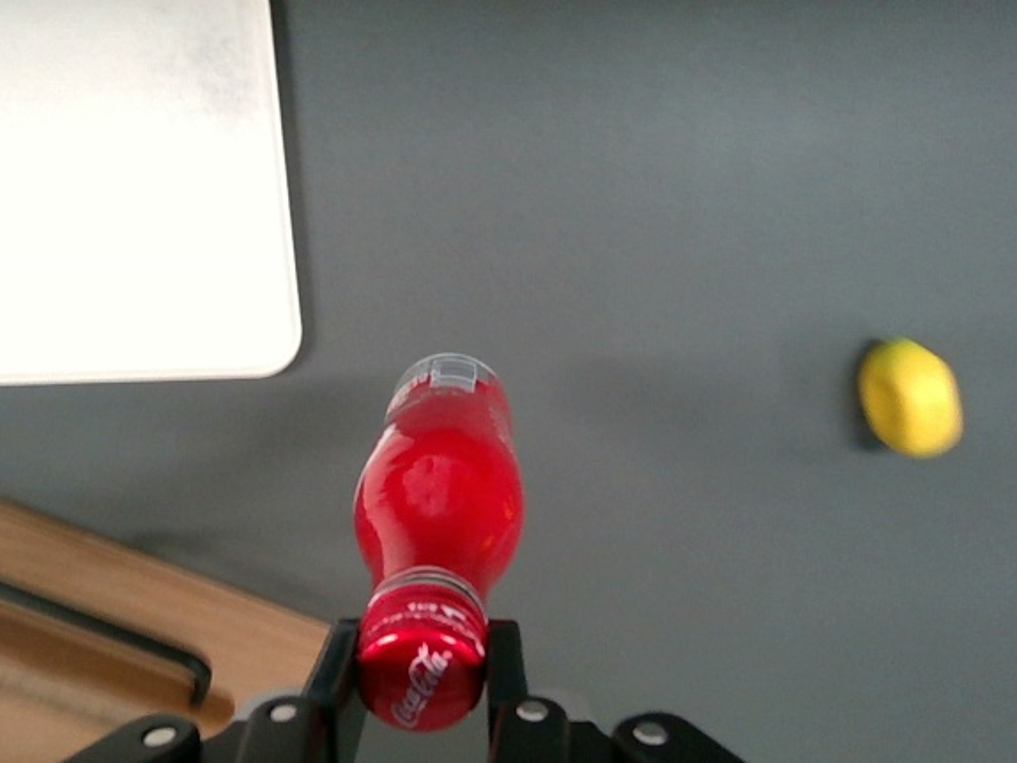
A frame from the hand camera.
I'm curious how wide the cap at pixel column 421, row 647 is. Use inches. about 1.0 inches
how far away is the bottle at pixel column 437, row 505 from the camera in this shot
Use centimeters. about 18.0 centimeters
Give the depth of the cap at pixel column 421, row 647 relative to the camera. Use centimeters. about 13.4 centimeters
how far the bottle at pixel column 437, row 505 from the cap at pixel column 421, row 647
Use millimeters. about 51 millimeters
